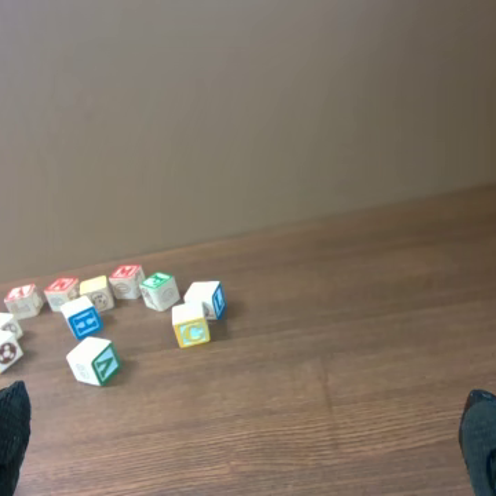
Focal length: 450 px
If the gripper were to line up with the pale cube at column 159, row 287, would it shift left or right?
left
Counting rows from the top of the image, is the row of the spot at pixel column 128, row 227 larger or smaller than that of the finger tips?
smaller
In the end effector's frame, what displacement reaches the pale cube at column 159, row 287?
left: 9.6 cm; down: 17.1 cm; forward: 35.1 cm
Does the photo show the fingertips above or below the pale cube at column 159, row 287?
below
